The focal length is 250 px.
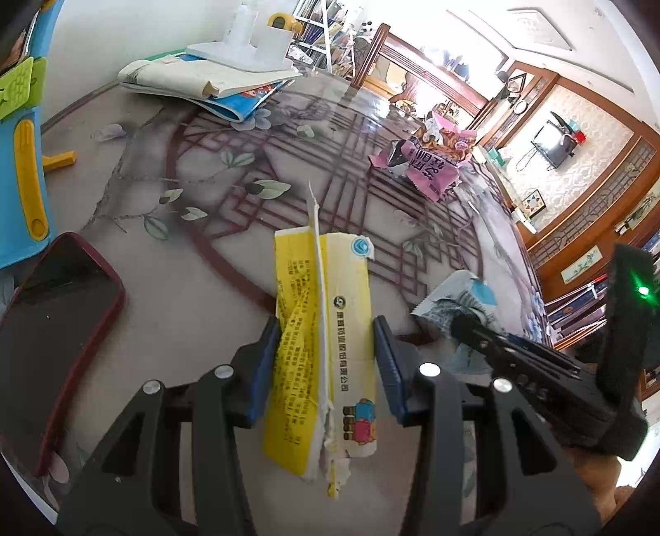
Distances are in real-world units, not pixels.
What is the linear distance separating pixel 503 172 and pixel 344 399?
156.51 inches

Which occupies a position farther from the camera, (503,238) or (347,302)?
(503,238)

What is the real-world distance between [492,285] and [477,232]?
103 mm

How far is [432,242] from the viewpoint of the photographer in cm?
28.4

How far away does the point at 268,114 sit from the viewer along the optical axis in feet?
0.980

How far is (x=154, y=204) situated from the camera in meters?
0.163

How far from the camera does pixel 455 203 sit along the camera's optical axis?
1.255 feet

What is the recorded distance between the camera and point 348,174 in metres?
0.288

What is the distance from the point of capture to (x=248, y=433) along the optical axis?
0.371ft

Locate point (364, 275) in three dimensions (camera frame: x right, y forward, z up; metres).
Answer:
(0.017, 0.117, -0.008)

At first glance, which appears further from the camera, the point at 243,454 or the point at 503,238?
the point at 503,238

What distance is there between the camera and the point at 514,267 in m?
0.373

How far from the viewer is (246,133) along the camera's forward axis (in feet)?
0.843

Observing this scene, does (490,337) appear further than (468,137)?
No

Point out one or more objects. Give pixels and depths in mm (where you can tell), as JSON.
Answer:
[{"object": "desk", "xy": [185, 287], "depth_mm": 144}, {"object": "torn yellow carton", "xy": [326, 329], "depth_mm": 102}, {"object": "red phone", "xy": [50, 325]}]

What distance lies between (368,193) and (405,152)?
8.4 centimetres

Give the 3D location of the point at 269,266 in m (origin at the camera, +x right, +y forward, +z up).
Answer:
(-0.042, 0.179, -0.005)

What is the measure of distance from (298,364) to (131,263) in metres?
0.131
